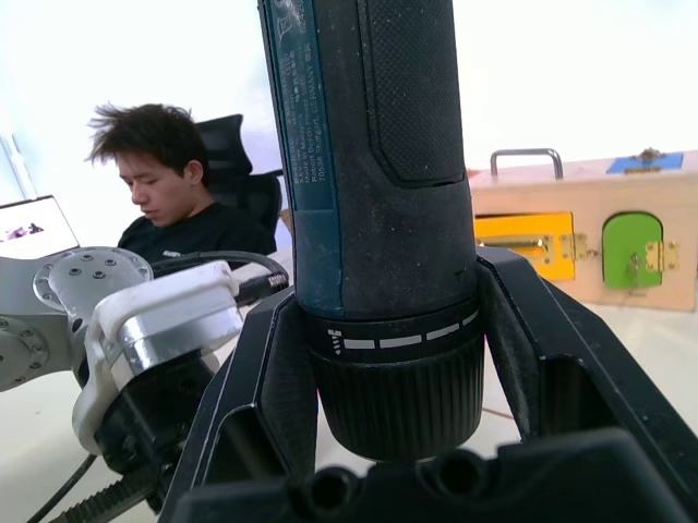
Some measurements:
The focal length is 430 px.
**Question:** Need depth of point (124, 172) from the camera.
A) 941 mm
B) 587 mm
**Answer:** A

**Question:** What's the distance from my viewpoint to point (598, 278)?
A) 211 mm
B) 117 mm
C) 381 mm
**Answer:** C

**Question:** Point (505, 362) closer than point (209, 338)?
A) No
B) Yes
**Answer:** B

**Question:** Estimate depth: point (401, 406).
A) 83 mm
B) 38 mm
**Answer:** A

